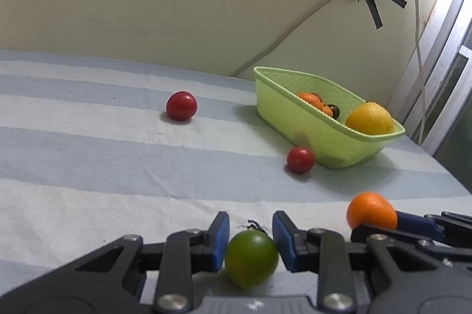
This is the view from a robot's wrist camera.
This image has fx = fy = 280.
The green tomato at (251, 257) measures 2.7 cm across.
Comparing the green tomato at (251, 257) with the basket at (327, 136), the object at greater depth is the basket.
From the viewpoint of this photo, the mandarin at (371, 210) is 17.7 cm away.
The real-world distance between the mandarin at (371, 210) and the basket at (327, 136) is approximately 10.8 cm.
